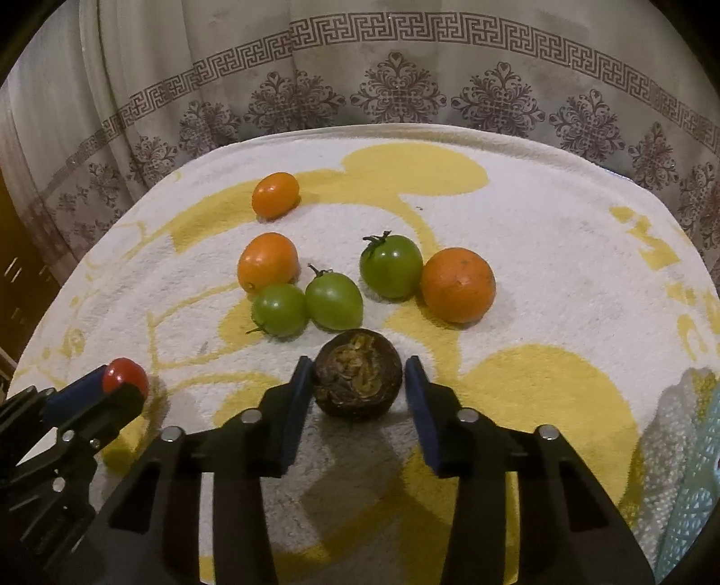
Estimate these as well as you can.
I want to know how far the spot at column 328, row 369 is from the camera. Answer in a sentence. The distance between the camera and the spot at column 328, row 369 comes out to 11.0 centimetres.
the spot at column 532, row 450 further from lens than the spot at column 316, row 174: no
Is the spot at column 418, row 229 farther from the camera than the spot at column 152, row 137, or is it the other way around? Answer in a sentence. Comparing the spot at column 152, row 137 and the spot at column 418, row 229, the more distant object is the spot at column 152, row 137.
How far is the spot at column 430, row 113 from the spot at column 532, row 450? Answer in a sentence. The Euclidean distance from the spot at column 430, row 113 to the spot at column 532, row 450 measures 43.1 centimetres.
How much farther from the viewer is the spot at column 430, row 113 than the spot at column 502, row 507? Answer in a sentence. The depth of the spot at column 430, row 113 exceeds that of the spot at column 502, row 507 by 30.1 centimetres.
